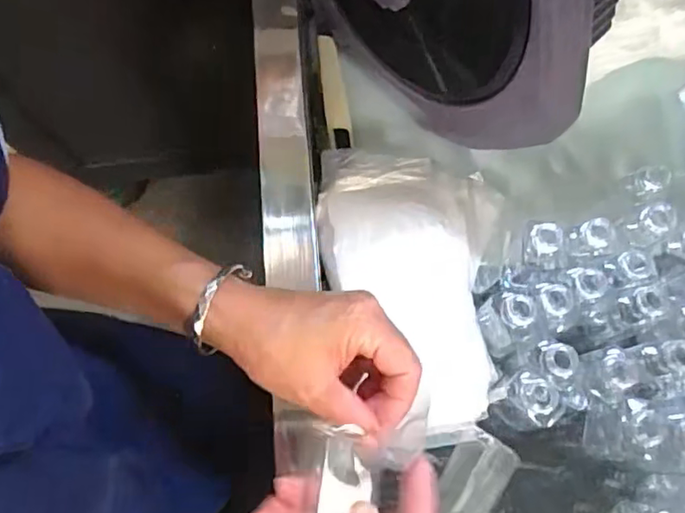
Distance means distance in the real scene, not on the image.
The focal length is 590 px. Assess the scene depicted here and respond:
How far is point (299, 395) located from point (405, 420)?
2.29 inches

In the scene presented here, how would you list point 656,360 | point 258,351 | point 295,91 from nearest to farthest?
point 258,351
point 656,360
point 295,91

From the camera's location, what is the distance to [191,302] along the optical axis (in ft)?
1.044

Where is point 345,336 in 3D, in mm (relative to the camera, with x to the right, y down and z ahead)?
(2, 41, 306)

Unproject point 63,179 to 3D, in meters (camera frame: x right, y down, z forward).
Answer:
(-0.164, -0.046, 0.349)

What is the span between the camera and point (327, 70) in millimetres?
513

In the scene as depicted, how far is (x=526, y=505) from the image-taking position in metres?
0.399

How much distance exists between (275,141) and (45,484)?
693 millimetres

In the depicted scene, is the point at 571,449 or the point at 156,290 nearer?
the point at 156,290

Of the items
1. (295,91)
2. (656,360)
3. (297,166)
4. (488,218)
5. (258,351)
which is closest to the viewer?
(258,351)

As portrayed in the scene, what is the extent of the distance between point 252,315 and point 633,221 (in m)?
0.262

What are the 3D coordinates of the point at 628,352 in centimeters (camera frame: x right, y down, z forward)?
(18.6, 6.3, 38.5)

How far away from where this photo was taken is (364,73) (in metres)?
0.486

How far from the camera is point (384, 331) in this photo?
1.018 ft

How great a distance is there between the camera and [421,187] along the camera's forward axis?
423 millimetres

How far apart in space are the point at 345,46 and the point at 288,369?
29.2 centimetres

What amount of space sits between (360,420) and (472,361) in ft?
0.411

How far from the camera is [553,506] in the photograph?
1.303 feet

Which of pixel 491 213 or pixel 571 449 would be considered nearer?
pixel 571 449

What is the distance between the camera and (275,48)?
80.2cm

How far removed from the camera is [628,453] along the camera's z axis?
1.273 ft

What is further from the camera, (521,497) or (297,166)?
(297,166)

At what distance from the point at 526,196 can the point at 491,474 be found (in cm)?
20.4
